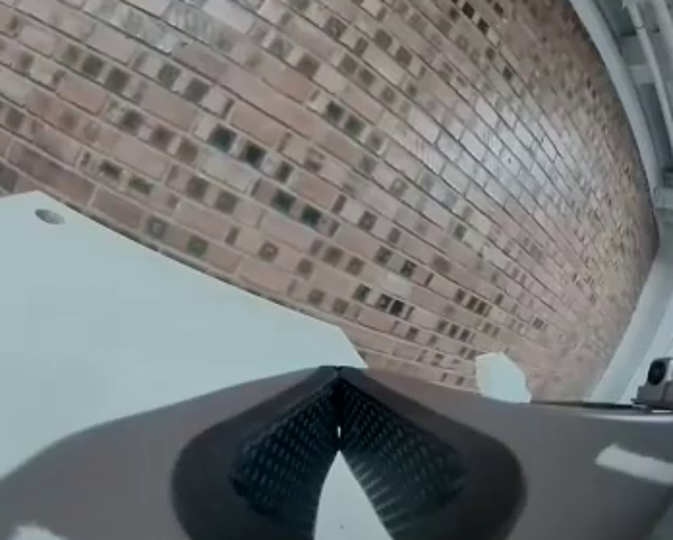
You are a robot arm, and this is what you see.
Input: How far does the spot at pixel (409, 103) lie from the point of view of this shot, in cm? No need to be exact. Say it as you would aloud.
Output: Sixty-seven centimetres.
Input: What's the range from the camera to the spot at pixel (105, 35), in cm? No need to be exact. Say it as you would aloud.
Output: Thirty-nine centimetres.
Input: What's the range from the camera to the spot at pixel (484, 347), in cm? No need to be exact. Say it as you would aloud.
Output: One hundred twelve centimetres.
Input: what is distance of the spot at pixel (296, 357) to the camera
In cm, please. No need to be exact. Say it as you would aloud.
Output: Fifty-four centimetres.
Input: Work out whether the spot at pixel (292, 289) or the spot at pixel (414, 312) is the more distant one.
Output: The spot at pixel (414, 312).
Input: how far between the spot at pixel (409, 103) and the spot at pixel (292, 289)
In cm, please. No need to be exact. Say it as you would aloud.
Output: Fifty-eight centimetres.
